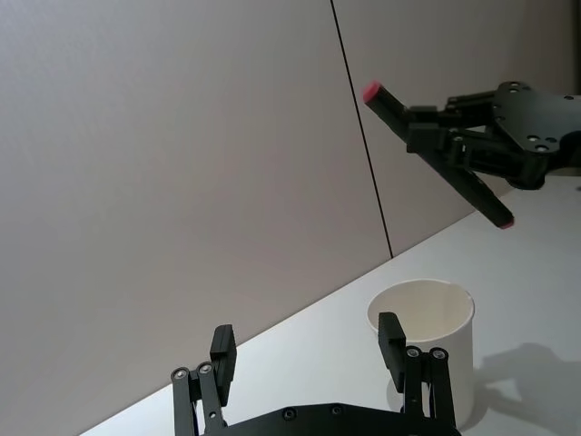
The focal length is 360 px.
> How far away does the white paper cup sit from the point where this was shot? Report lengths in cm.
26 centimeters
> Camera distance of the spot at pixel x=113, y=381? Report lengths in cm.
44 centimeters
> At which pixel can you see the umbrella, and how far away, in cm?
No umbrella visible
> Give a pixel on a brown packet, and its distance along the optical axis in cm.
Can't see any brown packet
